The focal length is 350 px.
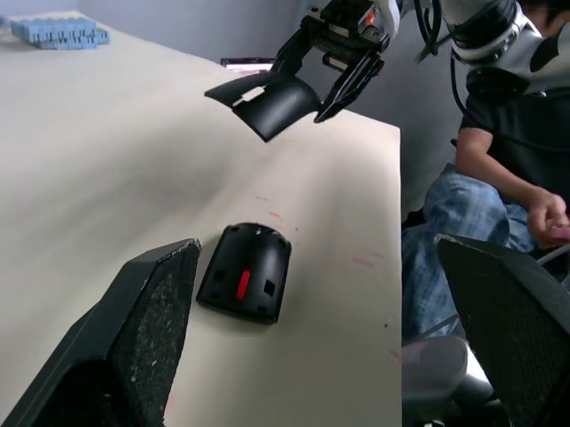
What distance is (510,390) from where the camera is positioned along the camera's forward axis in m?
0.070

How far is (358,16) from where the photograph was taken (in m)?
0.280

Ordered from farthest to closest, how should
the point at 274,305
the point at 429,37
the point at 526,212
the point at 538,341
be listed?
the point at 526,212 → the point at 429,37 → the point at 274,305 → the point at 538,341

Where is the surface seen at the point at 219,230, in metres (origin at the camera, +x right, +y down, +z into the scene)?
(-0.059, 0.014, 0.310)

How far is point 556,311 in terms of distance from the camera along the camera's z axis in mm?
60

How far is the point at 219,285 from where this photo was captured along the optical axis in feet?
0.805

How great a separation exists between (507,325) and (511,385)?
0.012m

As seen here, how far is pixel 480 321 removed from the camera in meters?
0.080

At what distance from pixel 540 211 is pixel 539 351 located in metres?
0.918

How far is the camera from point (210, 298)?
240 mm

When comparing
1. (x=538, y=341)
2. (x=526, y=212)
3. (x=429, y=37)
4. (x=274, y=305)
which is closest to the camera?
(x=538, y=341)

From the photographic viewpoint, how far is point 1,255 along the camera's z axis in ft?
0.764

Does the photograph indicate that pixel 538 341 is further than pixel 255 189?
No

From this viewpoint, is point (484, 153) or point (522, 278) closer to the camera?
point (522, 278)

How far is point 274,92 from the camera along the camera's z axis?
0.270 metres

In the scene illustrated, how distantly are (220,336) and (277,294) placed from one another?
0.165ft

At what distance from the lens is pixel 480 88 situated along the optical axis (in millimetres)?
359

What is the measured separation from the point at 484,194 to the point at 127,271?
93.7 centimetres

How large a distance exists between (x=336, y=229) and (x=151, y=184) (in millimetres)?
189

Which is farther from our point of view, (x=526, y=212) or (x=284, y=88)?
(x=526, y=212)

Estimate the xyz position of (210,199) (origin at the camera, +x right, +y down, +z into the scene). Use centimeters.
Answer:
(-7.4, -1.5, 34.6)

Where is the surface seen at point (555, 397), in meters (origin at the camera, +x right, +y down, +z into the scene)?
(0.047, 0.032, 0.061)
